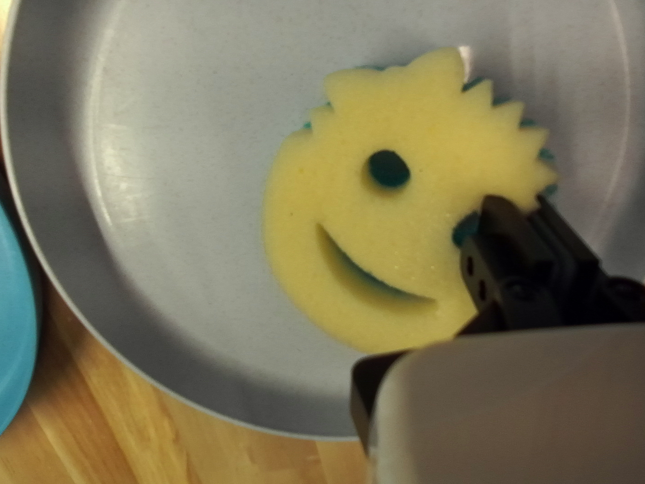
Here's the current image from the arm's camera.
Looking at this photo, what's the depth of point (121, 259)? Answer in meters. 0.207 m.
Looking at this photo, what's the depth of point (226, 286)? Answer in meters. 0.214 m.
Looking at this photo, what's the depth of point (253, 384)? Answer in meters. 0.231 m.
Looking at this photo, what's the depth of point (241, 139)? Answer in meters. 0.188 m.
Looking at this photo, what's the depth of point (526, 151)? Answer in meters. 0.142 m.
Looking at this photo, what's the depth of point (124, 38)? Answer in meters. 0.172 m.
